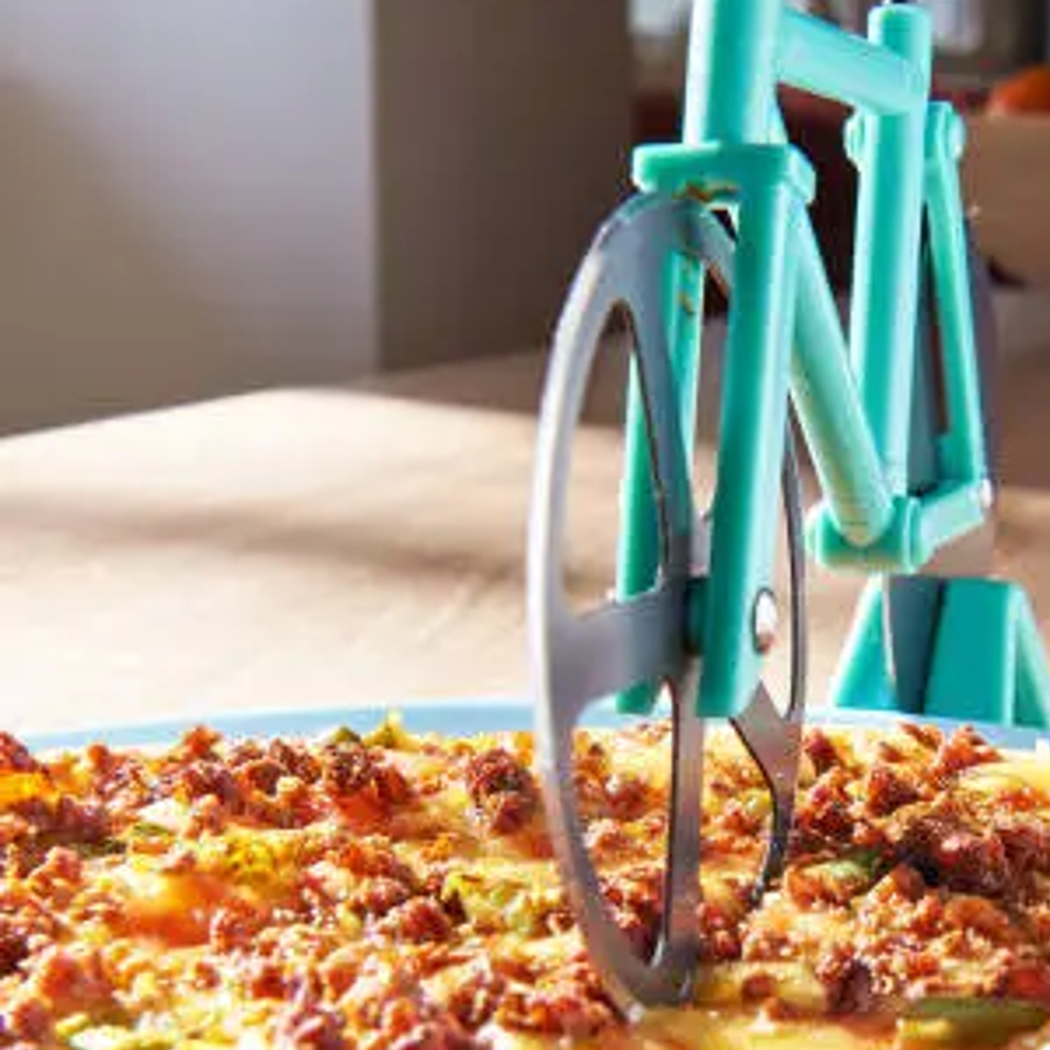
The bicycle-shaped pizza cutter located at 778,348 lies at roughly 0.342 meters from the camera.
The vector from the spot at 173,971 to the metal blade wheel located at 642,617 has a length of 0.061 meters.
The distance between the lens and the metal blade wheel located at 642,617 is 0.329 meters.
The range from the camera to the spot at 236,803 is 0.399 meters.
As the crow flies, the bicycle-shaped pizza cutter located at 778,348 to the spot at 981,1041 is 0.063 meters.
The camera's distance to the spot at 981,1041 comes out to 0.343 meters.
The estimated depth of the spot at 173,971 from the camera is 0.359 meters.
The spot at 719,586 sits 0.336 meters from the camera.
